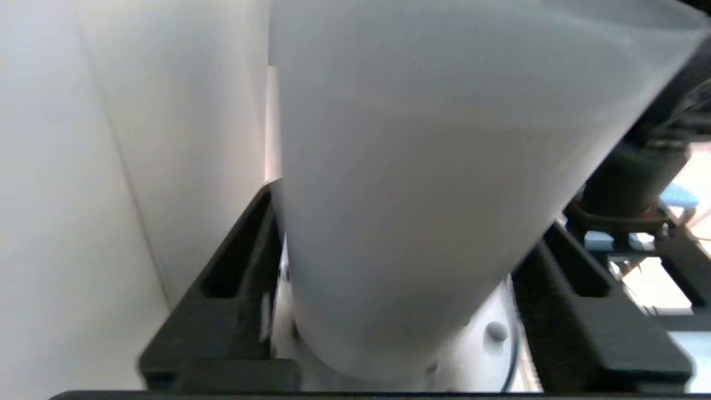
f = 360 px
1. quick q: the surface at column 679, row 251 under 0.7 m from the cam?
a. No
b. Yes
b.
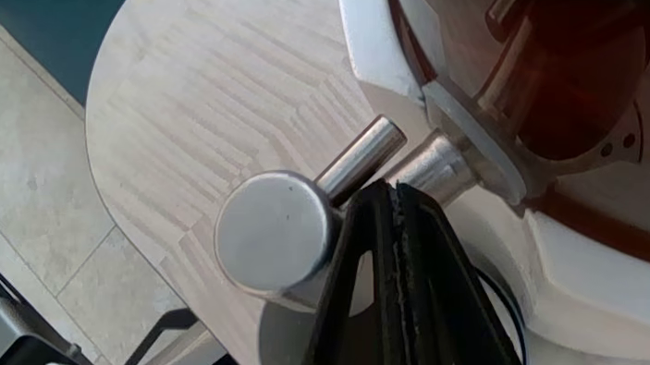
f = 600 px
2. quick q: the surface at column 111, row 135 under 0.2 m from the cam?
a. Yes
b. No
b.
